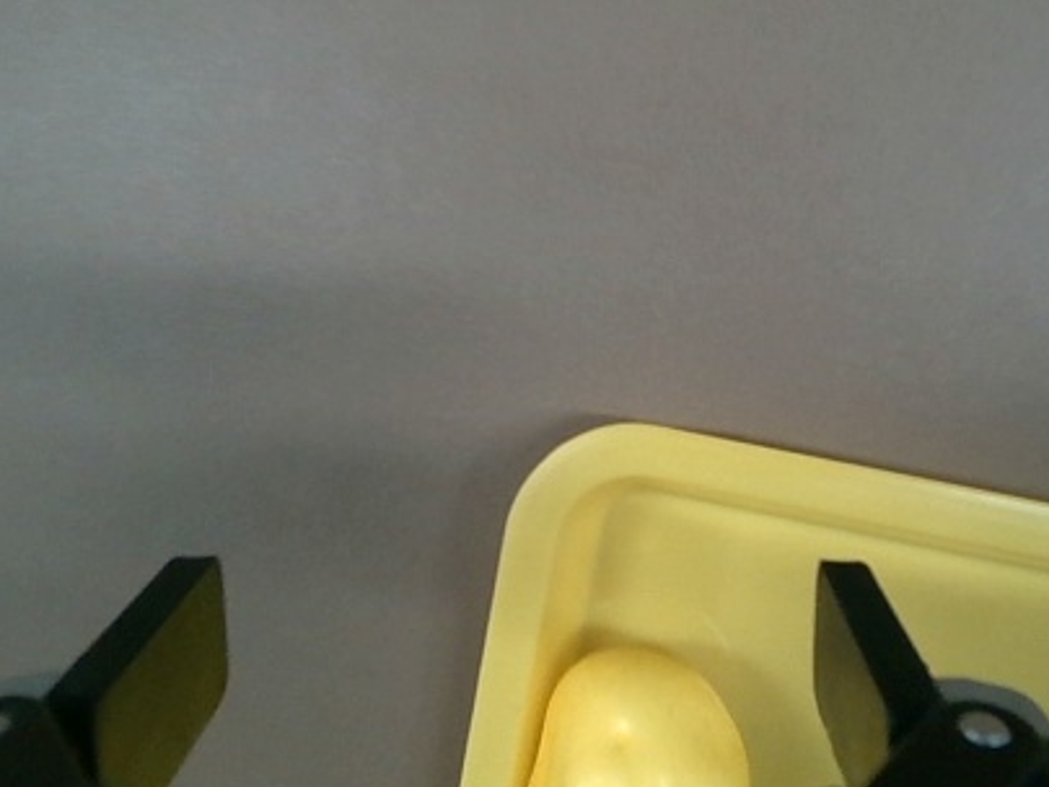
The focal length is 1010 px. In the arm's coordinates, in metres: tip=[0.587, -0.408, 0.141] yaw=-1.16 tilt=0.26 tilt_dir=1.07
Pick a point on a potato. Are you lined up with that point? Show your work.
Potato: pixel (635, 759)
Spot straight below the gripper: (632, 504)
Offset right in the picture ≈ 0.004 m
Offset up in the picture ≈ -0.062 m
Picture right, in the arm's axes = (cos(yaw), sin(yaw)) = (cos(-1.16), sin(-1.16)) = (0.399, -0.917)
Picture up, in the arm's axes = (-sin(yaw), cos(yaw)) = (0.917, 0.399)
Move = offset right × picture right + offset up × picture up = 0.004 × (0.399, -0.917) + (-0.062) × (0.917, 0.399) = (-0.055, -0.028) m
New position = tip + move = (0.587, -0.408) + (-0.055, -0.028) = (0.532, -0.436) m
Distance to move = √((-0.055)² + (-0.028)²) = 0.062 m
Lined up (within 0.02 m)? 0.062 ≥ 0.02, so no
